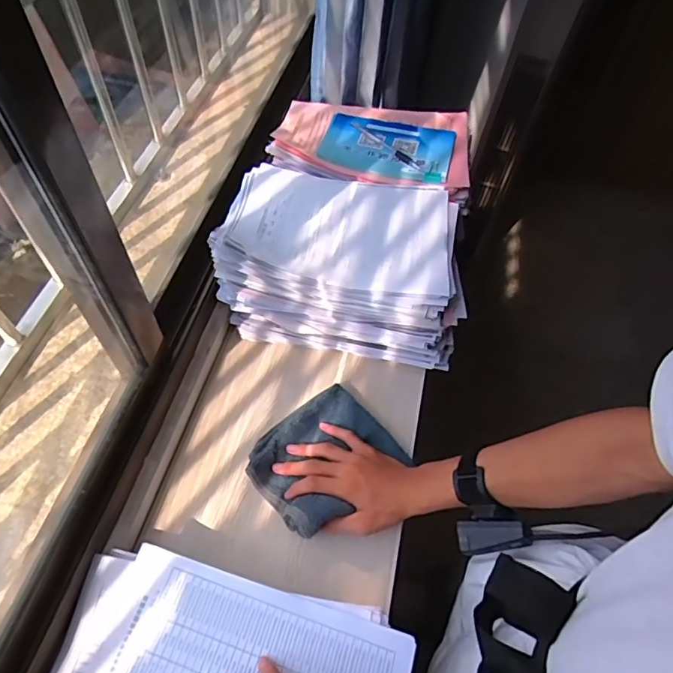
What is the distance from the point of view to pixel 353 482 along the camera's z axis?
59.1 cm

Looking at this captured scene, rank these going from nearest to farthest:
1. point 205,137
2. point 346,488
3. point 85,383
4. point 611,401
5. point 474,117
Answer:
point 346,488, point 85,383, point 205,137, point 474,117, point 611,401

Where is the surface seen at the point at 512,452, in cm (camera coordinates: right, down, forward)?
(17.3, 11.3, 50.7)

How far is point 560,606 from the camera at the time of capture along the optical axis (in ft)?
1.426

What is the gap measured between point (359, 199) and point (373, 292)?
189 mm

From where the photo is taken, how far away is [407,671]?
1.651 ft

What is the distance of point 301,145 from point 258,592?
661 mm

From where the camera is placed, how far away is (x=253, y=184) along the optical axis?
790 mm

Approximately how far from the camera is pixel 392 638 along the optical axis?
51.5 centimetres

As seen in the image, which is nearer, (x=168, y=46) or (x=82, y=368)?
(x=82, y=368)

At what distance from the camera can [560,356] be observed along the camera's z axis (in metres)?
2.030

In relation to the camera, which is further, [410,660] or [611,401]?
[611,401]

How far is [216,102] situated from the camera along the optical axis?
108.2 centimetres

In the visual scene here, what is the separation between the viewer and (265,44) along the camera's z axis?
1.241 meters

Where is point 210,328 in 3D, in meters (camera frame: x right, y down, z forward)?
(-0.184, -0.012, 0.737)

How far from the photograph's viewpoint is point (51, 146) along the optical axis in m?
0.363

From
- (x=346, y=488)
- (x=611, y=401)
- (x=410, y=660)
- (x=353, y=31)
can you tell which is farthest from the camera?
(x=611, y=401)

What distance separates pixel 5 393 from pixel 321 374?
433 mm

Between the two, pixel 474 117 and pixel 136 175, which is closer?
pixel 136 175

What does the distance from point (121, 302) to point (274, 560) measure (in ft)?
1.134

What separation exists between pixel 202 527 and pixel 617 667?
0.451 metres

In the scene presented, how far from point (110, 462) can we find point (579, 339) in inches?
76.07

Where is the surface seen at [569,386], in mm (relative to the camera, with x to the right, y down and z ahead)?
(893, 188, 1978)
